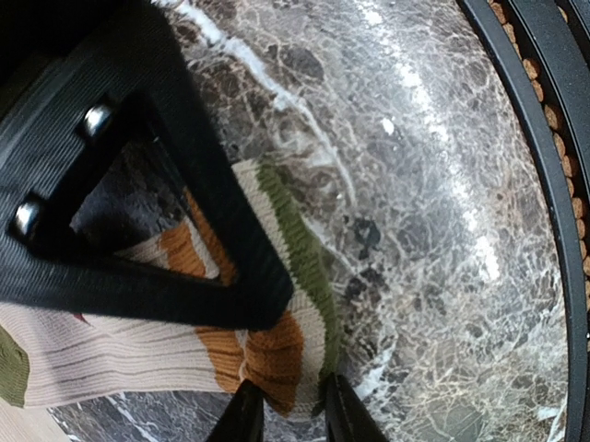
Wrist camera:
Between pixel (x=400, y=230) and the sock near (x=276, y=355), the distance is 2.0 inches.
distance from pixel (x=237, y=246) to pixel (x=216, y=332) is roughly 1.9 inches
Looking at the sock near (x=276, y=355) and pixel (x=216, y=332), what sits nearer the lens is the sock near (x=276, y=355).
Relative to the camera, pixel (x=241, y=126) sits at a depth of 3.8 inches.
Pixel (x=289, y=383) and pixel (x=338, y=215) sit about 2.1 inches from each other.
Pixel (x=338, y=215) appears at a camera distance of 3.7 inches.
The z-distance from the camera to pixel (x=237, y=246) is 2.8 inches.
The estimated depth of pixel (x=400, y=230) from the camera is 3.6 inches.
